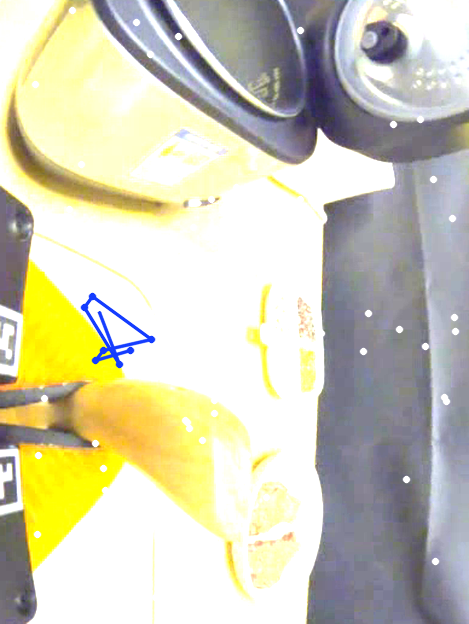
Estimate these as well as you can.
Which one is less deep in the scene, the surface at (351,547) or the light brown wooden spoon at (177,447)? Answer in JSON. {"value": "light brown wooden spoon at (177,447)"}
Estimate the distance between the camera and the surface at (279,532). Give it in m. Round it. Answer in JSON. {"value_m": 0.44}
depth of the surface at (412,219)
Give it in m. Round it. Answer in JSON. {"value_m": 0.72}
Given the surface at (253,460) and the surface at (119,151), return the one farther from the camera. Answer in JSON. {"value": "surface at (253,460)"}
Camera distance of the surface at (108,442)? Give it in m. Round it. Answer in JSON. {"value_m": 0.10}
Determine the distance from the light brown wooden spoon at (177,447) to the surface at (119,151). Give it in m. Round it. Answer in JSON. {"value_m": 0.20}
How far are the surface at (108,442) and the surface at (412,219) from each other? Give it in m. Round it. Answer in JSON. {"value_m": 0.80}
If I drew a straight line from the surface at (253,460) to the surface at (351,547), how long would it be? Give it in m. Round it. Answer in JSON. {"value_m": 0.38}
